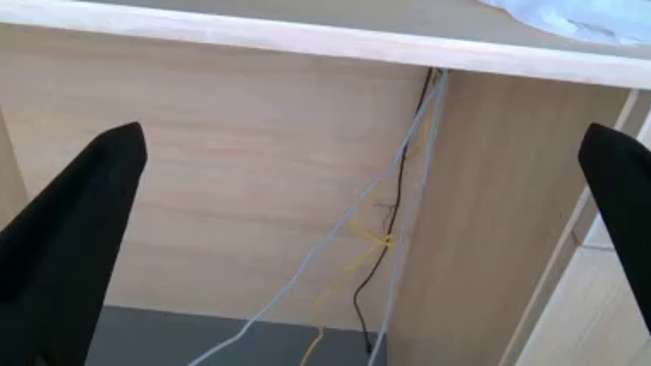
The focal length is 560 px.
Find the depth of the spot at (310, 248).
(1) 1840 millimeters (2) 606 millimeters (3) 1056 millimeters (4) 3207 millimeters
(3) 1056 millimeters

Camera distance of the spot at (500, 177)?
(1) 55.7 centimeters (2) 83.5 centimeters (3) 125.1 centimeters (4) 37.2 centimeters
(1) 55.7 centimeters

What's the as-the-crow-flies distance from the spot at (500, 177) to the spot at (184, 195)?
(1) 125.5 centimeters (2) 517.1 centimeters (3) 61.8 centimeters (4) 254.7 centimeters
(3) 61.8 centimeters

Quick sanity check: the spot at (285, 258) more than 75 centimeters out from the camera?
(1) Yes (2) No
(1) Yes

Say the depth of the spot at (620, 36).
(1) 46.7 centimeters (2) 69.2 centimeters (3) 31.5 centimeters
(3) 31.5 centimeters

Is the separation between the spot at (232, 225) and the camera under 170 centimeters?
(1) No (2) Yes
(2) Yes

